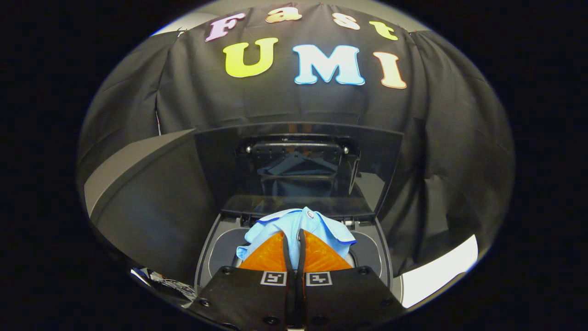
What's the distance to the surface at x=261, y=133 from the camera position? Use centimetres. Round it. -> 21
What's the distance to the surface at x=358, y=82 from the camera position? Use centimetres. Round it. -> 57
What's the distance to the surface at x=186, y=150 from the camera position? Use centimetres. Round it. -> 24
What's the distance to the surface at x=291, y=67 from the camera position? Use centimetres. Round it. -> 57
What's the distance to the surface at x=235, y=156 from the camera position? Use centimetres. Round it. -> 23
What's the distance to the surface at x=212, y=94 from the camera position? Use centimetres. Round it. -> 63
